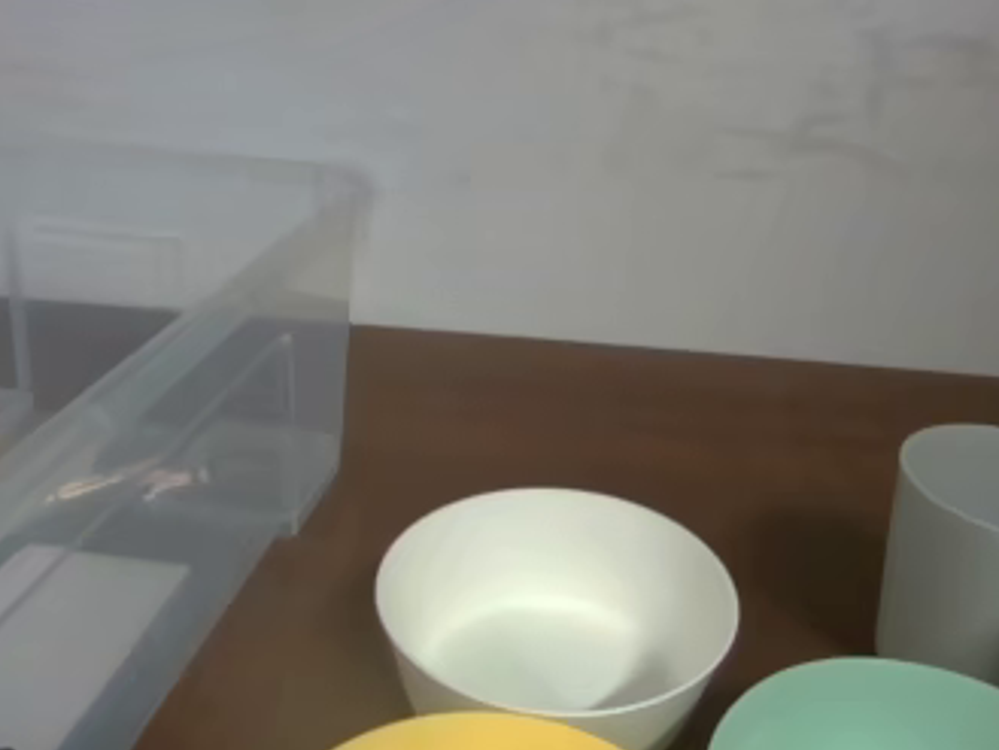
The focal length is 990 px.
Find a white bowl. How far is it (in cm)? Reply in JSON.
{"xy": [557, 599], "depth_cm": 38.0}
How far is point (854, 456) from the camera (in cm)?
51.0
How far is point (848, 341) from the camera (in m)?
0.605
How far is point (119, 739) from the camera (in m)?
0.304
